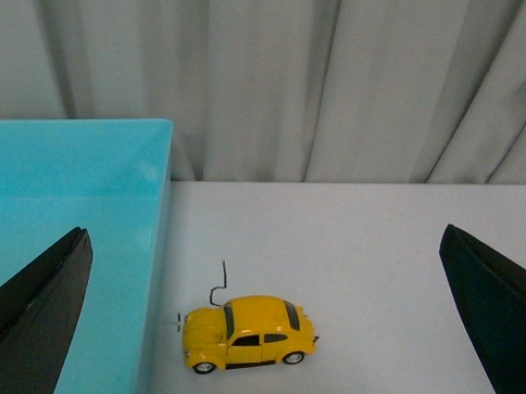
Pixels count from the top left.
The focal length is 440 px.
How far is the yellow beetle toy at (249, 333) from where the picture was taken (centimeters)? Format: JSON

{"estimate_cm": 32.3}

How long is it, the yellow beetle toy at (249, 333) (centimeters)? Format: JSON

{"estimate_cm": 10.6}

